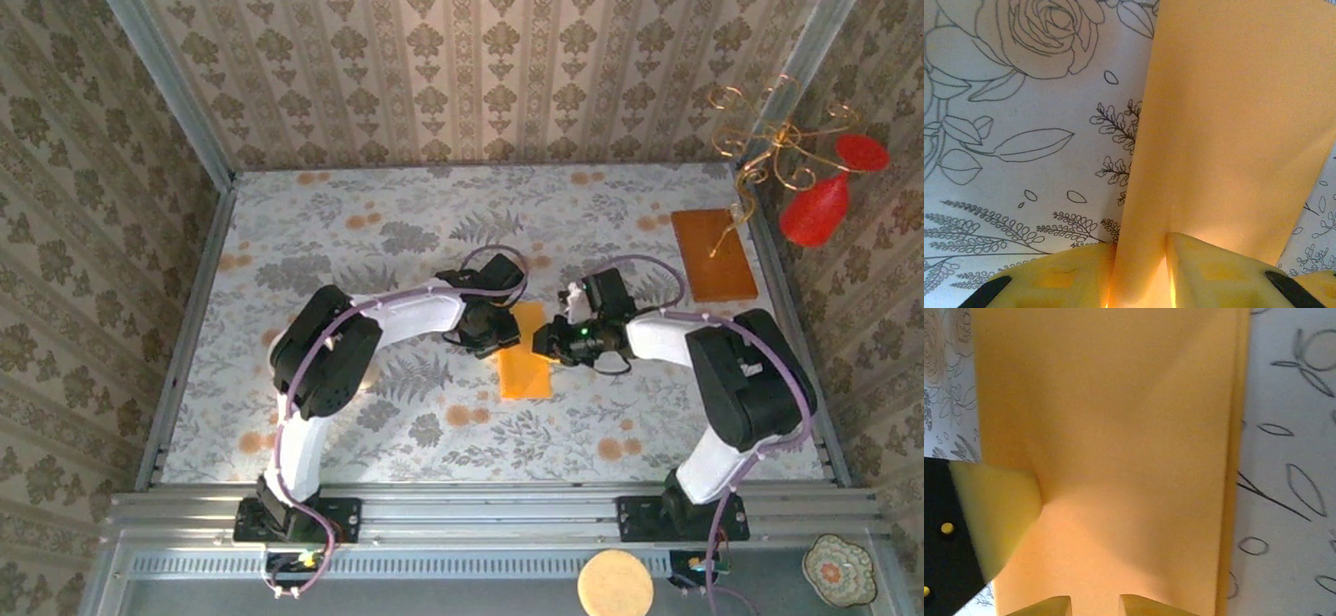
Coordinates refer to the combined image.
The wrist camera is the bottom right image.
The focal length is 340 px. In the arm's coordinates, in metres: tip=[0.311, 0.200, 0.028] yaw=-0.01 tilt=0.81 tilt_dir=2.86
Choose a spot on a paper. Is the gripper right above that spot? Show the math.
Paper: pixel (1115, 403)
Spot straight below the gripper: (1135, 586)
Gap right in the image ≈ -0.008 m
Gap up in the image ≈ 0.055 m
Image right, in the arm's axes = (cos(yaw), sin(yaw)) = (cos(-0.01), sin(-0.01)) = (1.000, -0.010)
Image up, in the arm's axes = (-sin(yaw), cos(yaw)) = (0.010, 1.000)
Move = gap right × image right + gap up × image up = -0.008 × (1.000, -0.010) + 0.055 × (0.010, 1.000) = (-0.007, 0.055) m
New position = tip + move = (0.311, 0.200) + (-0.007, 0.055) = (0.304, 0.255) m
Length of the move = √((-0.007)² + 0.055²) = 0.055 m
Lined up (within 0.02 m)? 0.055 ≥ 0.02, so no
